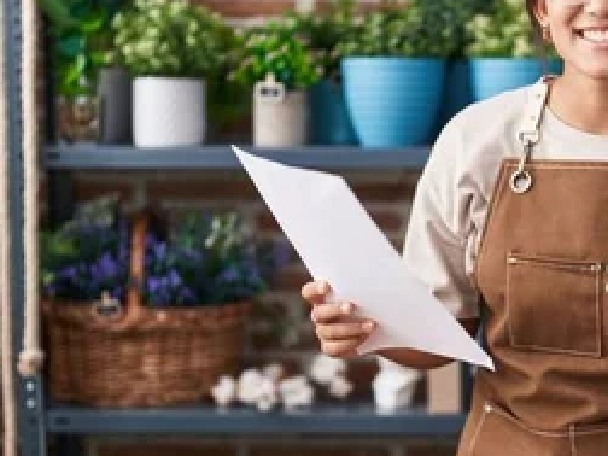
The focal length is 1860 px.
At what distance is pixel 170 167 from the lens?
147 inches

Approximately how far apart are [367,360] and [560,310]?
1614 mm

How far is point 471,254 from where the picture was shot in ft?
8.24

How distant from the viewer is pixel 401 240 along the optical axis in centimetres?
408

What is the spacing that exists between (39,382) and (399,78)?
93cm

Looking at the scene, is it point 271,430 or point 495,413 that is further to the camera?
point 271,430

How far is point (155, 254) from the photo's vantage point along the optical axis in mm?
3702

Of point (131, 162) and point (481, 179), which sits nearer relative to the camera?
point (481, 179)

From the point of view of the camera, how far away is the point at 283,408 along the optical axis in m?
3.74

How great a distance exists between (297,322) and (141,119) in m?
0.64

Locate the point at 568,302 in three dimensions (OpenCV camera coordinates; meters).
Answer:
(0.35, 0.10, 2.42)

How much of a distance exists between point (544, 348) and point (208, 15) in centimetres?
149

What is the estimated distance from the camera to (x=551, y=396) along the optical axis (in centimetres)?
245

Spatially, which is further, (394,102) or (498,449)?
(394,102)

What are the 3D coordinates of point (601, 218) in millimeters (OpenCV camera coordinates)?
(387, -13, 2406)

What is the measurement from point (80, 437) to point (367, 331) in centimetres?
205

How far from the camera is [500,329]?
2480 mm

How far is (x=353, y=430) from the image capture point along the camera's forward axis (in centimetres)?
371

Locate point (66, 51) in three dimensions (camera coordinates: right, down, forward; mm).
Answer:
(-472, -350, 3777)

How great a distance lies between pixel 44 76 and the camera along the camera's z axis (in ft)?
13.2

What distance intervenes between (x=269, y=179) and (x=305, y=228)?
0.08 meters
